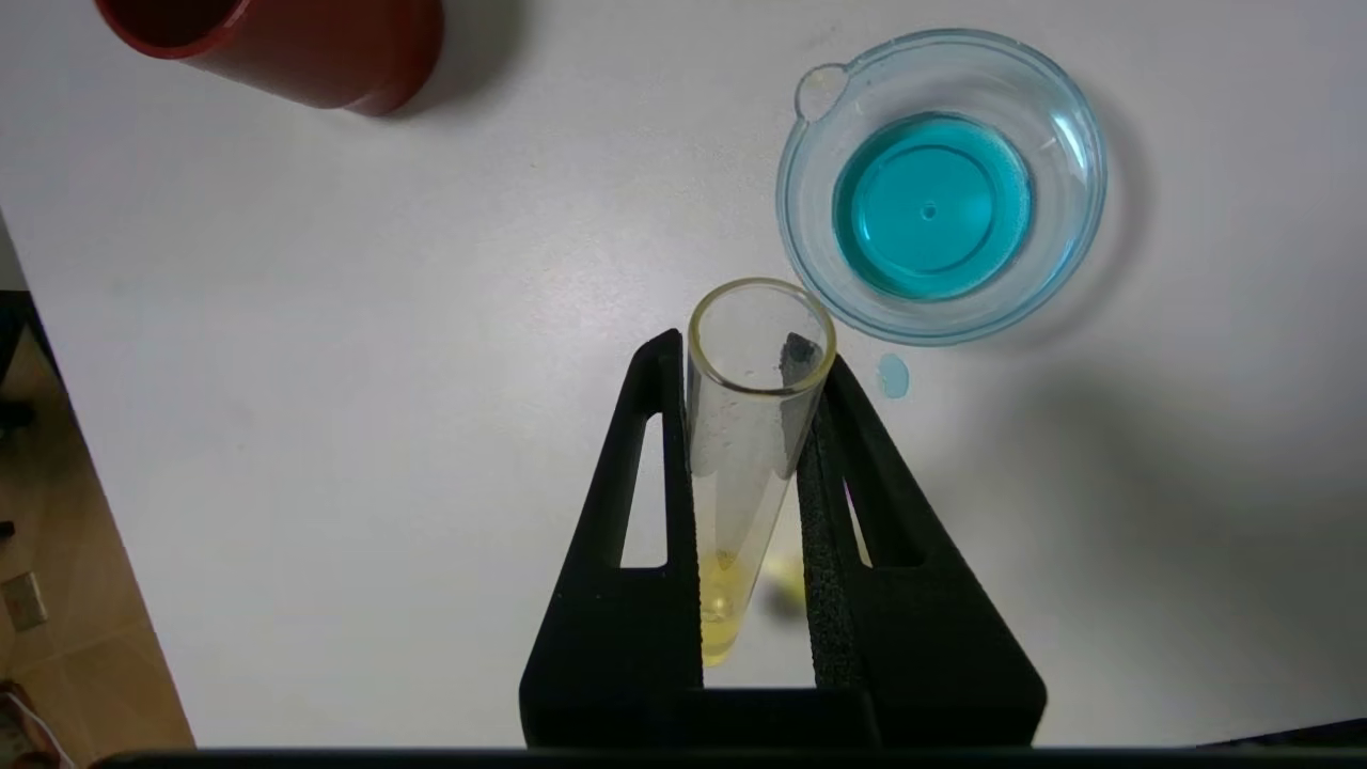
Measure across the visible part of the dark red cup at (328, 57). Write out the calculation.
Real size ≈ 9.8 cm
Endpoints: (157, 57), (436, 57)
Apparent size = 436 - 157 = 279 px
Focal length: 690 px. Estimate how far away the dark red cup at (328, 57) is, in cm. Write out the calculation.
Depth = focal length × real size / apparent size = 690 × 9.8 / 279 = 24.2 cm
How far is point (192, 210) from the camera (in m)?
0.340
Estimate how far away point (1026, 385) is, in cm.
23.1
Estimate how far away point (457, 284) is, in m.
0.296
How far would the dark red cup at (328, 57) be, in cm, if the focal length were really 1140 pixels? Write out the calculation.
Depth = focal length × real size / apparent size = 1140 × 9.8 / 279 = 40.0 cm
